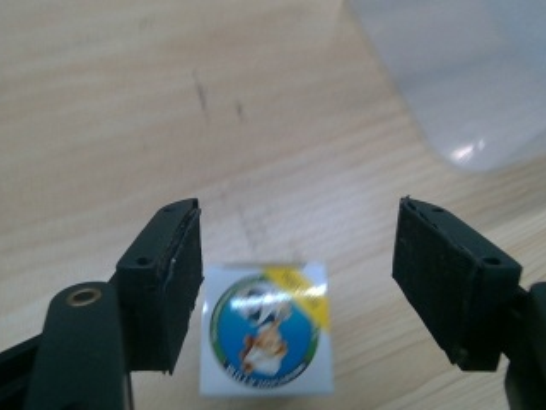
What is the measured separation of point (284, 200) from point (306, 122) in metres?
0.054

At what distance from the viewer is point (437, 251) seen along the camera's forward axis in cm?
8.4

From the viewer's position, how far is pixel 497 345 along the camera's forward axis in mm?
75

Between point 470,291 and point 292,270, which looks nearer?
point 470,291

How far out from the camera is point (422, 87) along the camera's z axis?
24.3cm

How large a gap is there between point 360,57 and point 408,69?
32mm

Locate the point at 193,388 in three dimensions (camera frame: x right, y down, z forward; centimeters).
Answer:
(-3.8, 8.8, 17.5)

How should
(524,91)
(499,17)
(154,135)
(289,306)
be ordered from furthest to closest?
1. (499,17)
2. (524,91)
3. (154,135)
4. (289,306)

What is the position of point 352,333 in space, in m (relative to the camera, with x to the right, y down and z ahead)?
(0.040, 0.065, 0.188)

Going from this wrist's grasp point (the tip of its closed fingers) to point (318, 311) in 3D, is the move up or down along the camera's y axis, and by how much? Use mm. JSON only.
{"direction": "down", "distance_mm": 31}

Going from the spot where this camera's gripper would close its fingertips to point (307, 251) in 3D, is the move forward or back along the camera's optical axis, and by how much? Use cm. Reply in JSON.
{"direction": "forward", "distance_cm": 8.9}

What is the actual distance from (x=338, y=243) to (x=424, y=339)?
0.208 feet

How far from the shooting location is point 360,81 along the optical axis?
0.796 feet

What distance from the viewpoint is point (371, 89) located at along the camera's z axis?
241mm

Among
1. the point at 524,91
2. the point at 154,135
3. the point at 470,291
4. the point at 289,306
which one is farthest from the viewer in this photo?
the point at 524,91

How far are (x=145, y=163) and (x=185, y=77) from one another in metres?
0.065

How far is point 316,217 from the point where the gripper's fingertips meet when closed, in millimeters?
97

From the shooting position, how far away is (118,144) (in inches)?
8.58

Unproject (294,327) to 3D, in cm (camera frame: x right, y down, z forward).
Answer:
(0.7, 4.2, 12.8)

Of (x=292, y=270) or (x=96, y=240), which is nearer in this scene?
(x=292, y=270)

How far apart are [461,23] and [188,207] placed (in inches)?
10.36

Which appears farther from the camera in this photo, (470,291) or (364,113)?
(364,113)

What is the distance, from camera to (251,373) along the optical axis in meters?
0.123

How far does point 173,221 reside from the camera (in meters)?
0.088

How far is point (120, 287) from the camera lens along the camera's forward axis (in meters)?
0.069

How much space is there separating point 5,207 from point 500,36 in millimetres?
336

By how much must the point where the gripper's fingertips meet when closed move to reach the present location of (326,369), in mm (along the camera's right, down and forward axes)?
(12, 49, 11)
